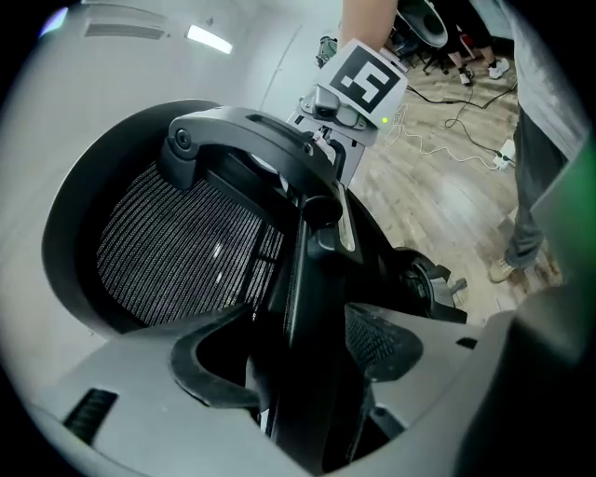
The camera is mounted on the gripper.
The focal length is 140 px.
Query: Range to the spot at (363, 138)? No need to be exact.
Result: Approx. 157 millimetres.
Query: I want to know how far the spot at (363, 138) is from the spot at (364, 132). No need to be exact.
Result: Approx. 8 millimetres.
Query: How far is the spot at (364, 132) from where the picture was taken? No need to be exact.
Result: Approx. 152 millimetres.
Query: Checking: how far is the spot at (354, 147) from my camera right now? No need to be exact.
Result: Approx. 166 millimetres.
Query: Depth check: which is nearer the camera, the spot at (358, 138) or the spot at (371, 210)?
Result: The spot at (358, 138).
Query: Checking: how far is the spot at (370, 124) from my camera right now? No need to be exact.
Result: Approx. 143 millimetres.
